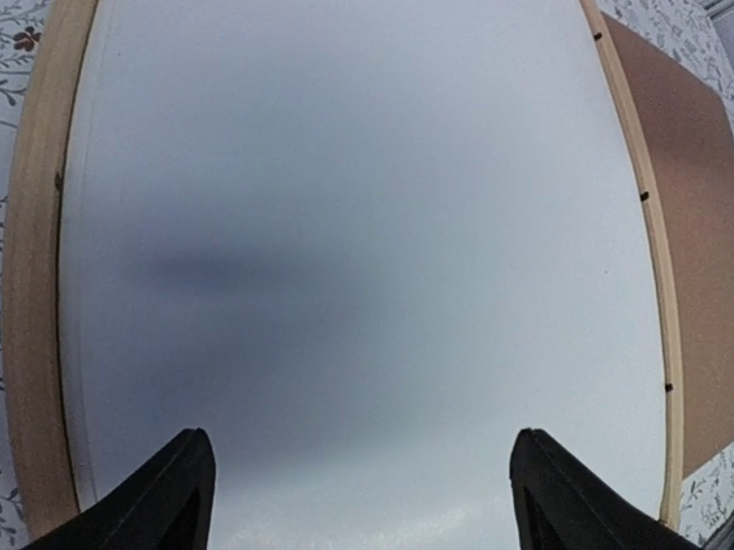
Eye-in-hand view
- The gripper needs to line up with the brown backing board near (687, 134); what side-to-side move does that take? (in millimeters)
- right by 319 mm
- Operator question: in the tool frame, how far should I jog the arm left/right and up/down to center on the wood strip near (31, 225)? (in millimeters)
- left by 104 mm; up by 40 mm
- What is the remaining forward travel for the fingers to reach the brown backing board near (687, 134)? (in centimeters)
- 29.4 cm
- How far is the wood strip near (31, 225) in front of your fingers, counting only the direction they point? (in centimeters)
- 4.0 cm
